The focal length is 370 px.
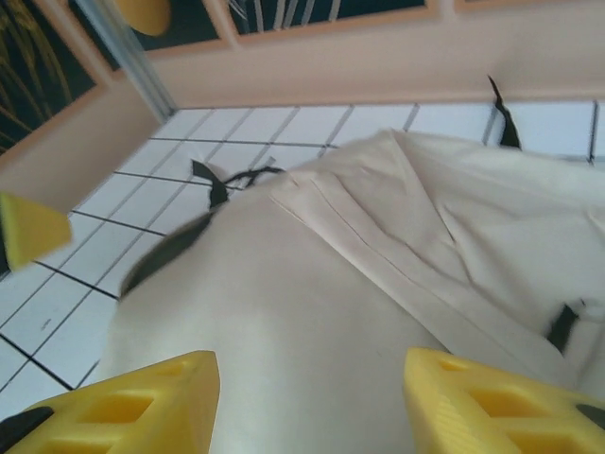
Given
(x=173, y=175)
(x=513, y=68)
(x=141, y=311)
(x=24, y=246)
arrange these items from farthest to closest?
(x=173, y=175) > (x=513, y=68) > (x=141, y=311) > (x=24, y=246)

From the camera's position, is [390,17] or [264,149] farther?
[264,149]

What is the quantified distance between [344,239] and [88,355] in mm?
328

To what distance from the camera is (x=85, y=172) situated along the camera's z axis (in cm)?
71.4

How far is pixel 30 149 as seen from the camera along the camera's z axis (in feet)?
2.096

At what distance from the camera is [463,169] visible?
1.204 ft

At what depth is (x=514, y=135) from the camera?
412 millimetres

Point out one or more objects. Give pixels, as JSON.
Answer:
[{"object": "smooth cream cloth", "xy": [312, 313]}]

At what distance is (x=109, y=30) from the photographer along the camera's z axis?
705 mm

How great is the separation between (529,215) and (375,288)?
0.552ft

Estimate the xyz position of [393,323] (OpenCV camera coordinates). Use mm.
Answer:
(52, 52, 212)

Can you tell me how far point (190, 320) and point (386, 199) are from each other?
168mm

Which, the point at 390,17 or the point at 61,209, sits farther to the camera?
the point at 61,209

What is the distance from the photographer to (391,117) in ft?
1.691

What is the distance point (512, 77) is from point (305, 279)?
41.6 cm

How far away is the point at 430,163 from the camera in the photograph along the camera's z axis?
385 mm

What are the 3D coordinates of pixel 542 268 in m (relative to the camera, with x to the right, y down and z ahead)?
(0.168, 0.026, 0.259)

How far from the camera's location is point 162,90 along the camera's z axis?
0.803m
